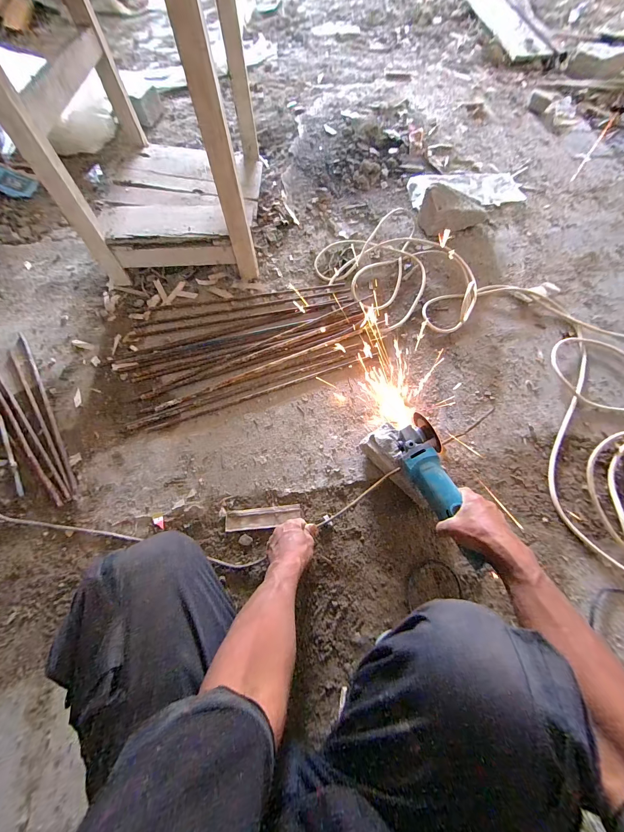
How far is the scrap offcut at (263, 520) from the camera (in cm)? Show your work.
Endpoints: (224, 523), (301, 515)
Actual span ~ 16.5 cm
Apparent span = sqrt((301 - 224)**2 + (523 - 515)**2) = 77 px
Focal length ~ 310 px
Depth = focal length * actual span / apparent span = 310 * 16.5 / 77 = 66.4 cm
